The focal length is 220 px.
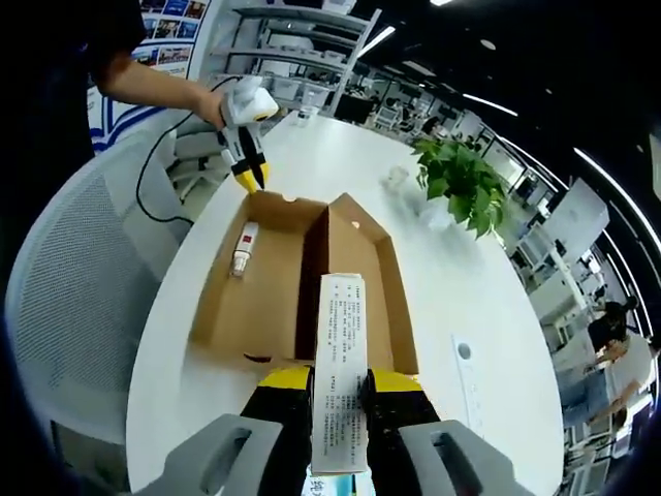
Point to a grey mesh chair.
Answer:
(72, 269)

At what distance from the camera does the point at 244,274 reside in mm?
344

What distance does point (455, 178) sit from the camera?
51.7cm

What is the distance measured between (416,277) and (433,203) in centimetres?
28.8

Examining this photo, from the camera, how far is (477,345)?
421 mm

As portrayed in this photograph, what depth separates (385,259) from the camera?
446 millimetres

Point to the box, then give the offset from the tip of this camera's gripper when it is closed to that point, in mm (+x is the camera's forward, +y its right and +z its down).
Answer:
(269, 301), offset (203, -123, 1)

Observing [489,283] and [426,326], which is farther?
[489,283]

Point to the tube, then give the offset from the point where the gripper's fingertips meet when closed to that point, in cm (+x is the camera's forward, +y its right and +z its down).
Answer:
[243, 248], offset (21.6, -17.4, -8.4)

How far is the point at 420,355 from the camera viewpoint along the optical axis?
0.360m

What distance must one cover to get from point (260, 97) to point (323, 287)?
301 millimetres

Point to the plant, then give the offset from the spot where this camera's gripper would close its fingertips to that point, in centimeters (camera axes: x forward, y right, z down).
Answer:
(454,180), offset (39.3, 31.1, -29.4)

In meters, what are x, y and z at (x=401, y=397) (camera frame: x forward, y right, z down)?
(0.076, 0.025, 0.054)

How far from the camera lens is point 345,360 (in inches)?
4.13

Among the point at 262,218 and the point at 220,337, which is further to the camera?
the point at 262,218

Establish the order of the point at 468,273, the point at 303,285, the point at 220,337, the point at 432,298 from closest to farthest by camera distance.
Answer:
1. the point at 220,337
2. the point at 303,285
3. the point at 432,298
4. the point at 468,273

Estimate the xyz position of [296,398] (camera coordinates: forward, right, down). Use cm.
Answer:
(7.5, -1.7, 5.3)

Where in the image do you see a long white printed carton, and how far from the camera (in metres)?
(340, 351), 0.107 metres

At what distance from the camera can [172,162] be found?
4.738 ft

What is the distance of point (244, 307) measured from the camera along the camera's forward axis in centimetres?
30.8

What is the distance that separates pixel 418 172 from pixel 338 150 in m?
0.513

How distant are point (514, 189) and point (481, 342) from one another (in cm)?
591.7
